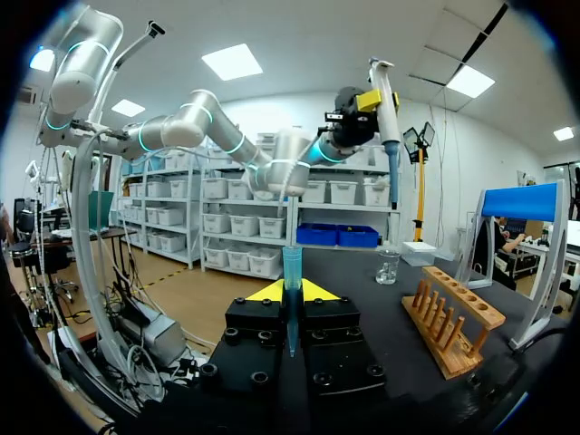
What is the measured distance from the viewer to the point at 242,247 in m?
2.341

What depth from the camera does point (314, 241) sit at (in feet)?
6.320

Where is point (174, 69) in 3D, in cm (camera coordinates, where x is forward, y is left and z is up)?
(163.1, 159.0, 189.5)

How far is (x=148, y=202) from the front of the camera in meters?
2.674

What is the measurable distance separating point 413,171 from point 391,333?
8.297ft

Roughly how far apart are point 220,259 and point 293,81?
255.5 centimetres

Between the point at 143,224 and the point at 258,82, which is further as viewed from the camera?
the point at 143,224

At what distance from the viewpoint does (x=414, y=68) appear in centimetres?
144.9

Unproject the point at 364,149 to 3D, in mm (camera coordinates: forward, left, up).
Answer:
(1885, -763, 672)

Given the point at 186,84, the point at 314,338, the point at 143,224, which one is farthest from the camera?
the point at 143,224

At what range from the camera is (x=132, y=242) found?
2657 millimetres

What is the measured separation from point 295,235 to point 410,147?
5.603 ft

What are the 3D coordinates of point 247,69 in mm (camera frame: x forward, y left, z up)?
(1864, 576, 1783)

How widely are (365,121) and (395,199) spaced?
149 mm

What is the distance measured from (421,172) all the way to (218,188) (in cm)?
226.9

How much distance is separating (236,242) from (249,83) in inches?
89.38

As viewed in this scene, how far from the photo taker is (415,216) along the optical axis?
7.218ft

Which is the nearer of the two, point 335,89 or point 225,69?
point 225,69

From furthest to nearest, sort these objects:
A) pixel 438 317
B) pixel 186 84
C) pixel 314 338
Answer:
pixel 186 84 → pixel 438 317 → pixel 314 338

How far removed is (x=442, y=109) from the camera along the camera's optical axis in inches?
80.09

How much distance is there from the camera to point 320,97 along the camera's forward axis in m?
2.422

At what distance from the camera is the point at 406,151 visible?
2171 mm

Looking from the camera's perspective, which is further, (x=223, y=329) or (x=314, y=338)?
(x=223, y=329)
